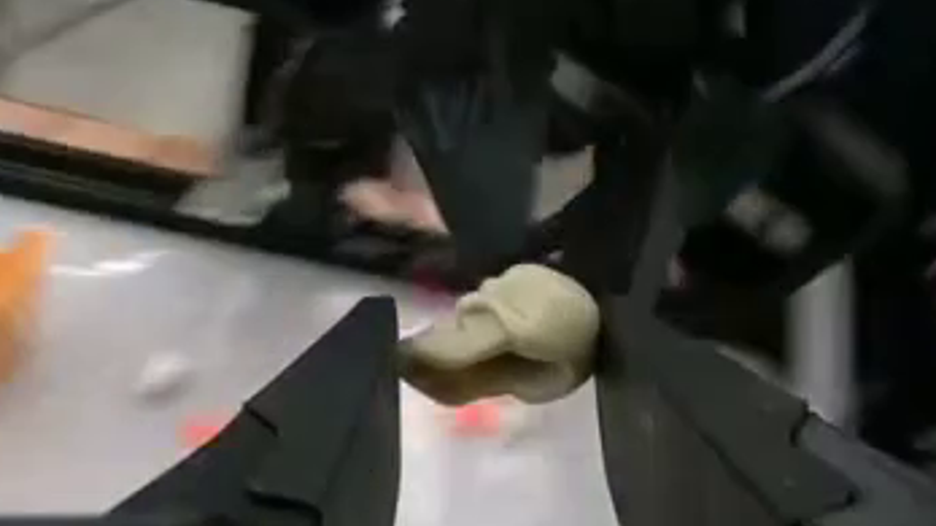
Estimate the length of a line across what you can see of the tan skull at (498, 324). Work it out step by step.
Physical span ≈ 1.5 cm
Endpoints: (497, 277), (501, 398)
Span in pixels = √((501 - 497)² + (398 - 277)²) = 121 px
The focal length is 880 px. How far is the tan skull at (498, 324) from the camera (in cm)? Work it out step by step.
Distance from the camera = focal length × physical span / span in pixels = 880 × 1.5 / 121 = 10.9 cm
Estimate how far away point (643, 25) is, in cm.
22.0
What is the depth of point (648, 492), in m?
0.09
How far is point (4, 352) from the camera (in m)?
0.44
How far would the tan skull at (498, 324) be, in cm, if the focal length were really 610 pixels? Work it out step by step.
Distance from the camera = focal length × physical span / span in pixels = 610 × 1.5 / 121 = 7.6 cm
